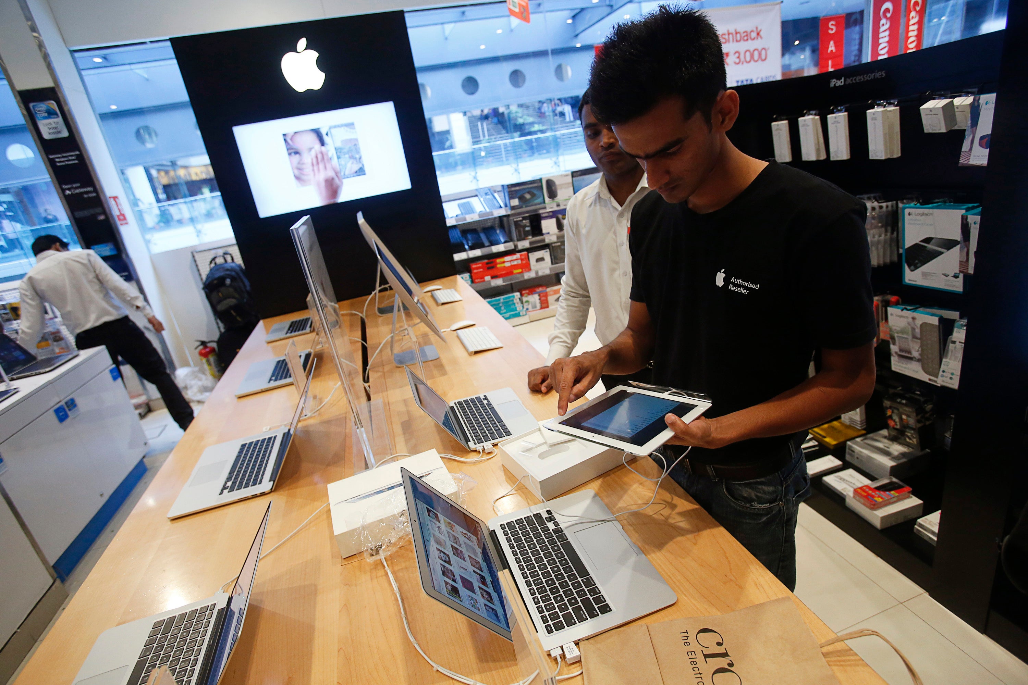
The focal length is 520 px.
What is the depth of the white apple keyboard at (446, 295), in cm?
334.4
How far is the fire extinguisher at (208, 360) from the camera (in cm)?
518.4
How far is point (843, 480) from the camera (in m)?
2.42
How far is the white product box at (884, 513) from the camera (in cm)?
220.5
